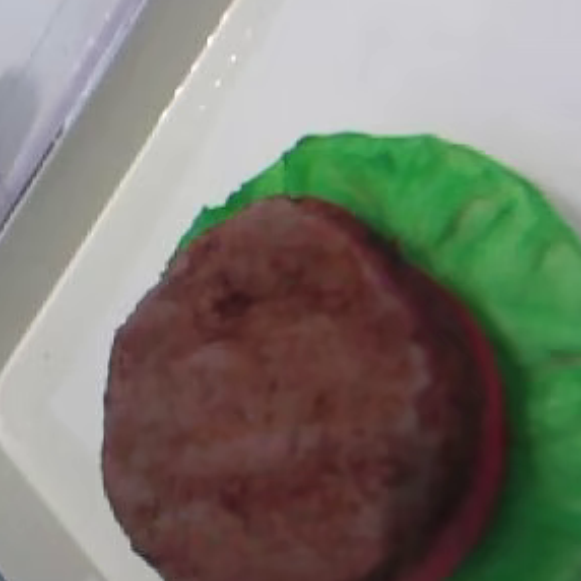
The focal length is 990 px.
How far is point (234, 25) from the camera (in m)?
0.289
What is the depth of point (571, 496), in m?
0.199
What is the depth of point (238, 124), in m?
0.283
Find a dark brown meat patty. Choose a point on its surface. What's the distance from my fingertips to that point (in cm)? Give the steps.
Where the fingertips would meet: at (260, 424), depth ≈ 12.2 cm
Dark brown meat patty: at (291, 399), depth ≈ 19.7 cm
Forward = object depth - fingertip depth = 19.7 - 12.2 = 7.5 cm
Right of the fingertips ≈ 0.6 cm
Down from the fingertips ≈ 1.0 cm
Straight-line distance = sqrt(forward^2 + right^2 + down^2) = sqrt(7.5^2 + 0.6^2 + 1.0^2) = 7.6 cm
